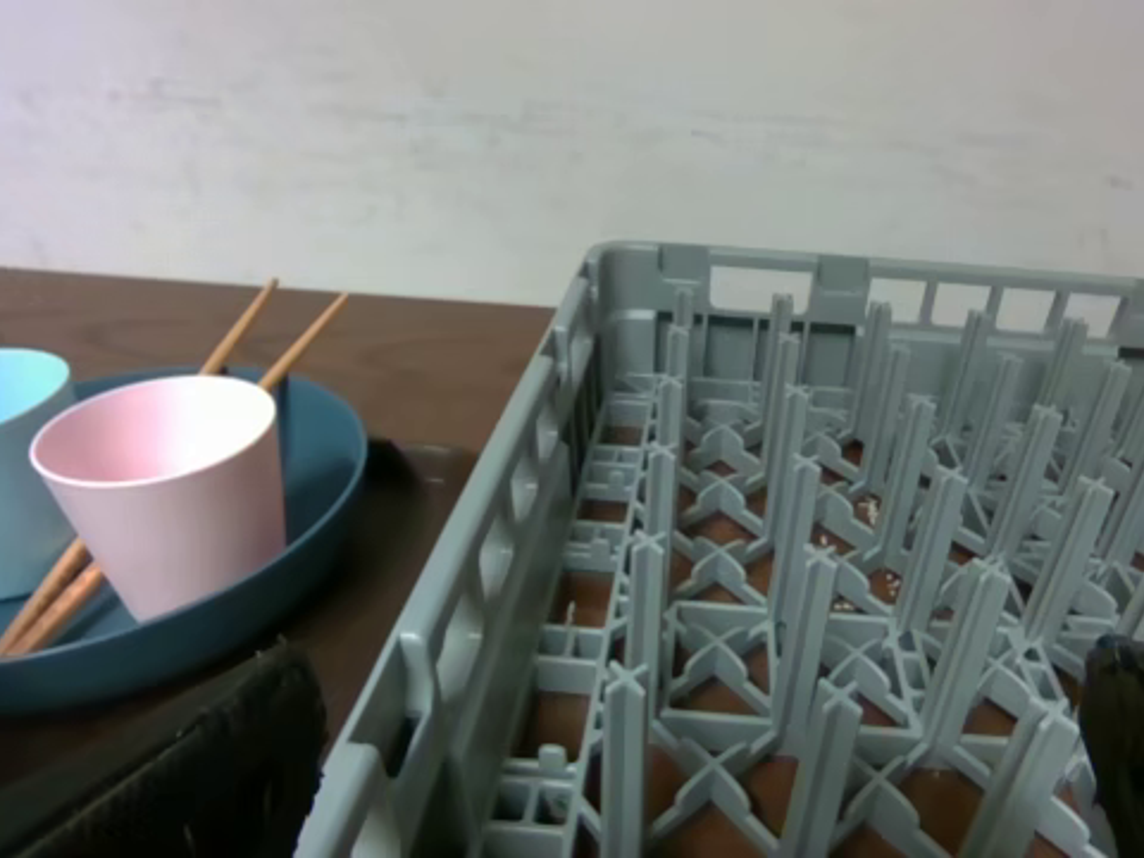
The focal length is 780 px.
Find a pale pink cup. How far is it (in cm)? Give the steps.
Location: (153, 456)
Endpoints: (130, 386), (229, 584)
Span in pixels = sqrt((229 - 130)**2 + (584 - 386)**2) = 221 px
Actual span ~ 8.8 cm
Distance = focal length * actual span / span in pixels = 780 * 8.8 / 221 = 31.1 cm
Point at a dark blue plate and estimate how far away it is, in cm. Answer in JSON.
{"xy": [110, 656], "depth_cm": 24.9}
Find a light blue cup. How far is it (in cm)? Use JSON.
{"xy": [1, 389], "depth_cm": 31.3}
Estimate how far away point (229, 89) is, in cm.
54.9
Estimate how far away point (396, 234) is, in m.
0.594
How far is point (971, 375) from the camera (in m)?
0.459
